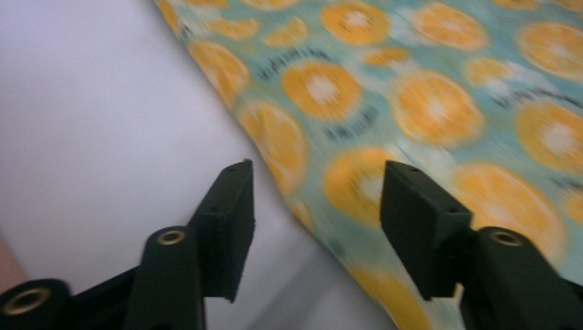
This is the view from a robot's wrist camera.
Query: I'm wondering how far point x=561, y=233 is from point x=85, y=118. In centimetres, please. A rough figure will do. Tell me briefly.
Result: roughly 24 centimetres
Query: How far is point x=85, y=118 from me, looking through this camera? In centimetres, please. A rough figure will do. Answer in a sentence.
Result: The camera is 16 centimetres from point x=85, y=118.
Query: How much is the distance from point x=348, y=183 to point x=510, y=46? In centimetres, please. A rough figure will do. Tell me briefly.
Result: Looks like 16 centimetres.
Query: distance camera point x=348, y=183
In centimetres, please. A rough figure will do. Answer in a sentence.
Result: The depth is 14 centimetres.
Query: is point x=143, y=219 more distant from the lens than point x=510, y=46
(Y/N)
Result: N.
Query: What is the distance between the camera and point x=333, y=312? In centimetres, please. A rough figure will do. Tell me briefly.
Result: 12 centimetres from the camera.
